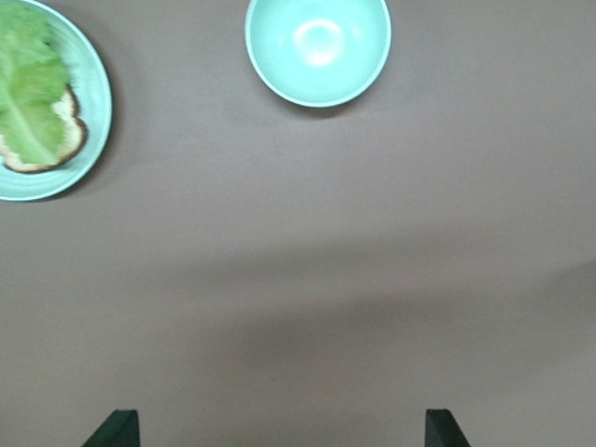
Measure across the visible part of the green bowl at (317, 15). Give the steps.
Real span ≈ 13.4 cm
Edges: (246, 31), (390, 31)
Span in the image = 390 − 246 = 144 px
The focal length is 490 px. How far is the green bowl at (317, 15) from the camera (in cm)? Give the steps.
Distance = focal length × real span ÷ span in the image = 490 × 13.4 ÷ 144 = 45.6 cm
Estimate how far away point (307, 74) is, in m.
0.491
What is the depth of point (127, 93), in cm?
49.9
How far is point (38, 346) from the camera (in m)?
0.540
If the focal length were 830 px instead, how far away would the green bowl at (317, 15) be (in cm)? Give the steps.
Distance = focal length × real span ÷ span in the image = 830 × 13.4 ÷ 144 = 77.2 cm
